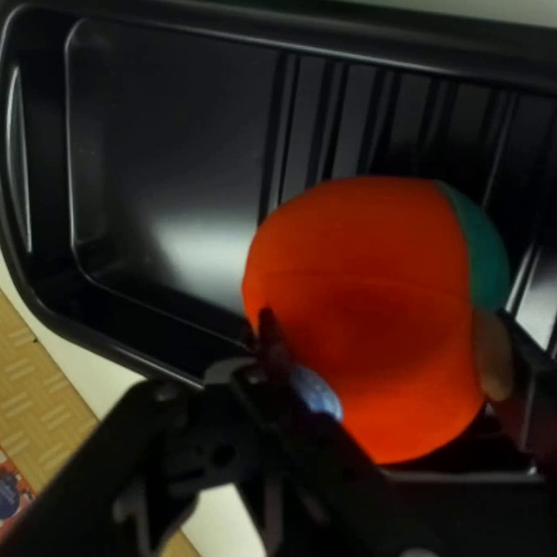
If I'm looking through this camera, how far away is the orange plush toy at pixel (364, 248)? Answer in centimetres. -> Around 14.5 centimetres
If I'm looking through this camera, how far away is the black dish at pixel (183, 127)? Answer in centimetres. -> Around 23.3 centimetres
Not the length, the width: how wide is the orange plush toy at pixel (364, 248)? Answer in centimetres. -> Around 7.1 centimetres
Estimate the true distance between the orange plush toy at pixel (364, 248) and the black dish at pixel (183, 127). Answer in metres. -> Around 0.116 metres
